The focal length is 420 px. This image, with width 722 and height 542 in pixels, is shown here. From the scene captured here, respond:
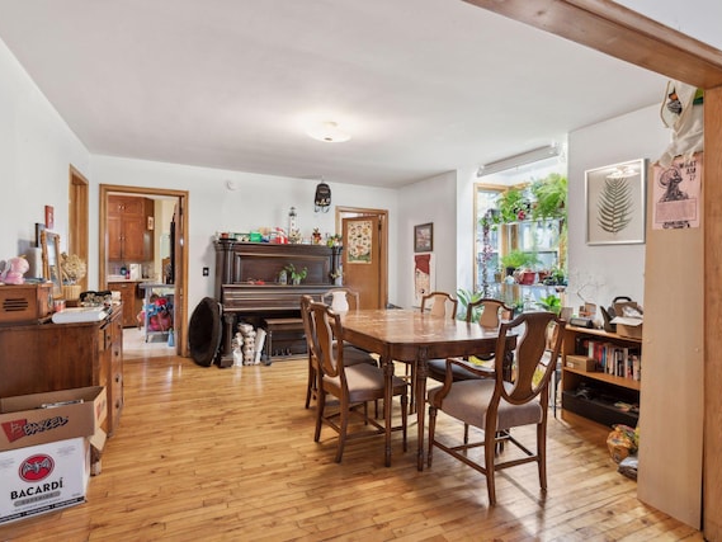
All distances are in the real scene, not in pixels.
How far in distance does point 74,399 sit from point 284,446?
1228 millimetres

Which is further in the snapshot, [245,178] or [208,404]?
[245,178]

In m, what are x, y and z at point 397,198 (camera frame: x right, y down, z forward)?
(0.59, -1.16, 6.69)

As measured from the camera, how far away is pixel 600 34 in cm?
143

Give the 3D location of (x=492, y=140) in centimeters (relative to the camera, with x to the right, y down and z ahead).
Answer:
(129, -128, 406)

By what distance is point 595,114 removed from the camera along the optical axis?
331 centimetres

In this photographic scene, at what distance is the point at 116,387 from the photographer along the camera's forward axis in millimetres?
3039

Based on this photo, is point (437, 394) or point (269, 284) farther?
point (269, 284)

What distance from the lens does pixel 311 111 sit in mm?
3359

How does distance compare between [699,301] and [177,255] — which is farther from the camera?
[177,255]

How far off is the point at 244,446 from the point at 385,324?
124 cm

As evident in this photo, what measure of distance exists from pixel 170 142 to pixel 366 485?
3.77 meters

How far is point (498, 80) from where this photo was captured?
9.00ft

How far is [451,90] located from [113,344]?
293 centimetres

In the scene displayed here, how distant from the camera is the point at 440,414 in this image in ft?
10.9

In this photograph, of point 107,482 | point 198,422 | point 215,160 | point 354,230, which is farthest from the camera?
point 354,230

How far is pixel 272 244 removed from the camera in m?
5.46

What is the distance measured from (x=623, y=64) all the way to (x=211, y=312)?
4599 mm

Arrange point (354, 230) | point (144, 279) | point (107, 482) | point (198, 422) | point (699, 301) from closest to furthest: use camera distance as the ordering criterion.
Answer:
1. point (699, 301)
2. point (107, 482)
3. point (198, 422)
4. point (354, 230)
5. point (144, 279)

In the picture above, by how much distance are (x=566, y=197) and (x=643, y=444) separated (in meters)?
2.55

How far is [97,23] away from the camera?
2.21m

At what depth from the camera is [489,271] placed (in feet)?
17.8

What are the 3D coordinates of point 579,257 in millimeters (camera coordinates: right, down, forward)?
(1938, -124, 3655)
